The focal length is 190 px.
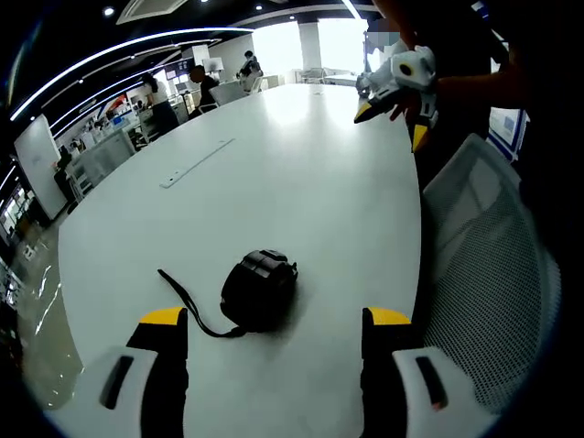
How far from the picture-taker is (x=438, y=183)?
0.327 m

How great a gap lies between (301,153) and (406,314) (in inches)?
17.32

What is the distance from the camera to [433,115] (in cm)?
22.5

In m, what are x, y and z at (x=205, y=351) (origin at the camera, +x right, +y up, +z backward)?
(-0.106, -0.164, -0.182)

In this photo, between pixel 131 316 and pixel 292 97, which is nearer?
pixel 131 316

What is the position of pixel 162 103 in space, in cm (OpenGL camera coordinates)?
(-195.6, 178.6, -207.3)

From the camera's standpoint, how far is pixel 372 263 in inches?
10.21

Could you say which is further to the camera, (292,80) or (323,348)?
(292,80)

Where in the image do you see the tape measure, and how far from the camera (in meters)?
[258,290], 0.159 meters

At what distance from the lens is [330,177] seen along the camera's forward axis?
41.0cm

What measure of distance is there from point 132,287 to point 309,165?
0.458 metres

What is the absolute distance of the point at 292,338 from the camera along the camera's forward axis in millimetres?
197

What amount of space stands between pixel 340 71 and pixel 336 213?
5.438m

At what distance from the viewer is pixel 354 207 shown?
34.0 cm

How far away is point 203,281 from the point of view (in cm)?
25.3

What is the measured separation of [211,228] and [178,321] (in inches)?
10.34

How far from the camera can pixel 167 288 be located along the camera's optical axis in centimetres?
24.3

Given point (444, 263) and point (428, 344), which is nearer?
point (428, 344)
